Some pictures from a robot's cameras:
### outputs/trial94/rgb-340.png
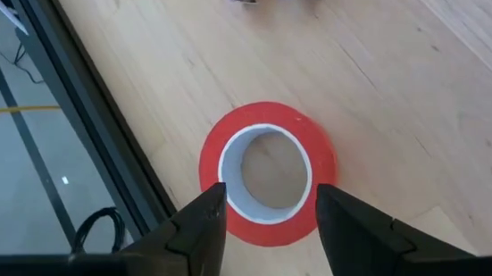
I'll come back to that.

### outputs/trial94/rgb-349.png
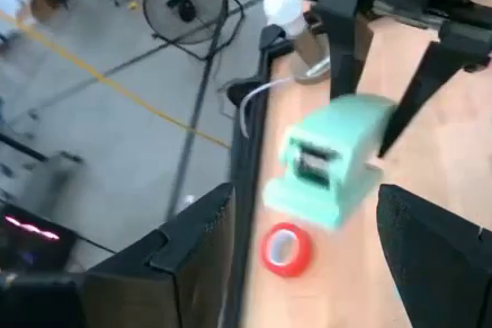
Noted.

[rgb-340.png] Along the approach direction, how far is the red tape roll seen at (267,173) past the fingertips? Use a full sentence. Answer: The approach-axis offset between the TCP and the red tape roll seen at (267,173) is 0.034 meters.
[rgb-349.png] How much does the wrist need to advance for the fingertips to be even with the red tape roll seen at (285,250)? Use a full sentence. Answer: The forward distance from the fingertips along the gripper's axis to the red tape roll seen at (285,250) is 0.270 meters.
